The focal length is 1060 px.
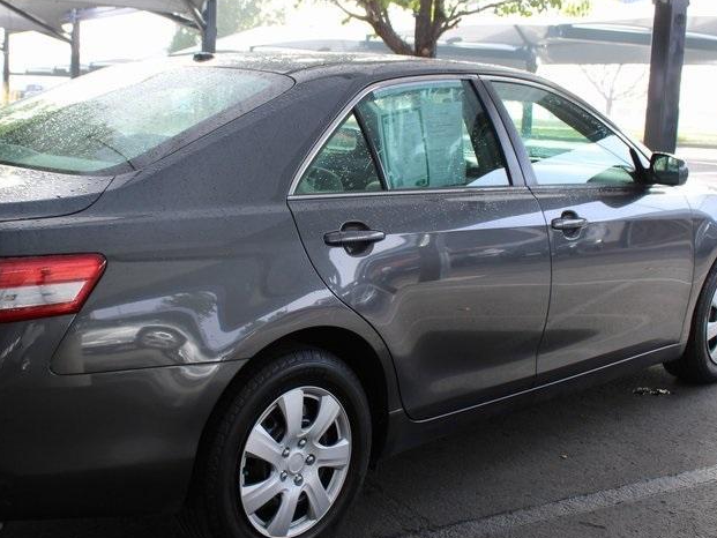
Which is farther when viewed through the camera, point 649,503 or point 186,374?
point 649,503

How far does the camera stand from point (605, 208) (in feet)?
14.3

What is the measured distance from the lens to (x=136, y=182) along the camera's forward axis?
2861 mm

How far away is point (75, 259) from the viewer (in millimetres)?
2628

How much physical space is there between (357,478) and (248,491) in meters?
0.45

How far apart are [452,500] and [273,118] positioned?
155 centimetres

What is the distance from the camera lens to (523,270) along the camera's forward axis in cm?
387

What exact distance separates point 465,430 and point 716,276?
4.88 feet

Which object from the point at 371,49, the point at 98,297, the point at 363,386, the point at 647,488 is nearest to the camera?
the point at 98,297

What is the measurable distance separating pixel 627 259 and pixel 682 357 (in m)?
1.14

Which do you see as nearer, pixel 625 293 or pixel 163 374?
pixel 163 374

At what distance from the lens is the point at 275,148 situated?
126 inches

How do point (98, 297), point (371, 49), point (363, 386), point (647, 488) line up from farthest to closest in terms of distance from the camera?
point (371, 49) → point (647, 488) → point (363, 386) → point (98, 297)

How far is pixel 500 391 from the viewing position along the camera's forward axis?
3931 millimetres

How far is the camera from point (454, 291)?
11.8ft

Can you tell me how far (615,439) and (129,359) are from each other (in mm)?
2627

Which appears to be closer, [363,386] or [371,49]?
[363,386]

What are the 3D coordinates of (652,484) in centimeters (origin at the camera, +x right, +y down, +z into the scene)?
(111, 82, 414)

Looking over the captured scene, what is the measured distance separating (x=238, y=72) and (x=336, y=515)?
1.53 meters

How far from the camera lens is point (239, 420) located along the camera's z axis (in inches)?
117

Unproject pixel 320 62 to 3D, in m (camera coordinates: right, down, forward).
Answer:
(-0.13, -0.71, 3.66)

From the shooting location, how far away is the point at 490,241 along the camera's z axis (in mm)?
3728

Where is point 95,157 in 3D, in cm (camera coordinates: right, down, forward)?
(-79, -33, 311)
